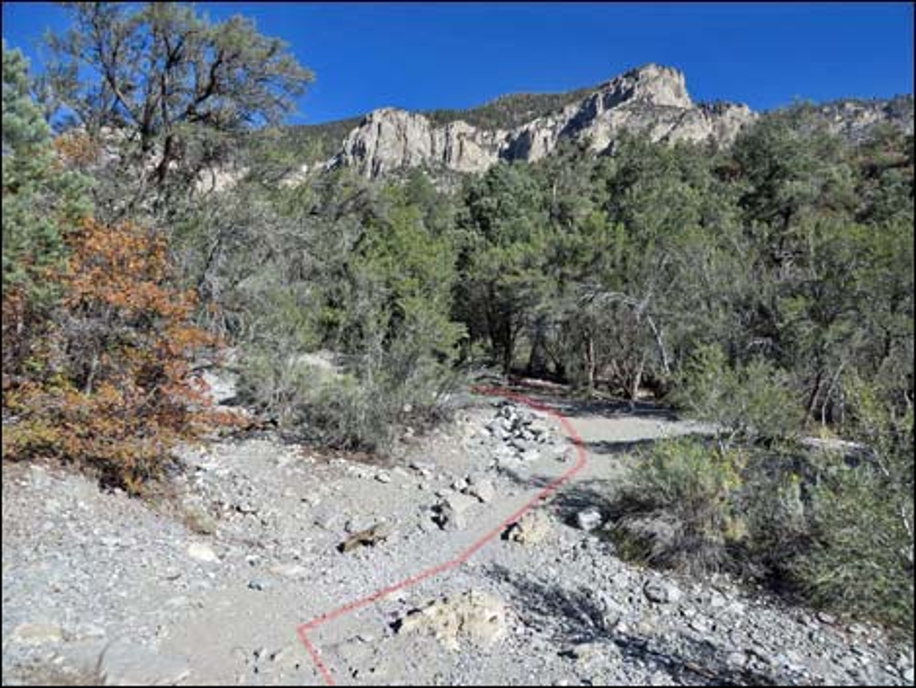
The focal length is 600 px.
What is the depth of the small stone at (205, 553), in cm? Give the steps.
Opposite edges: (186, 551), (218, 557)
Physical size ≈ 37.1 cm
Size in the image = √((218 - 186)² + (557 - 551)²) = 33 px
Distance from the camera = focal length × physical size / size in the image = 600 × 37.1 / 33 = 674.5 cm
